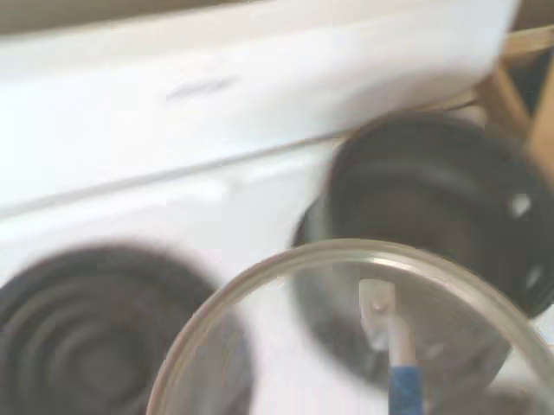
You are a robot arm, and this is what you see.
**The open dark pot at (436, 203) — depth in inches?**
15.4

**Verify: the spot at (193, 136) has smaller depth from the camera than the spot at (540, 68).**
Yep

**Taking depth into account, what's the distance between the spot at (191, 94) and the open dark pot at (436, 203) in inches?**
7.7

**how far between the spot at (127, 35) and the spot at (125, 257)
I need it in inches.**
6.5

**How far back from the lens is the spot at (43, 342) in inches?**
14.0

**From the spot at (443, 85), how far is the spot at (193, 136) in inches?**
8.2

**How far into the scene is the spot at (125, 257), counting from the camera in inches?**
15.2

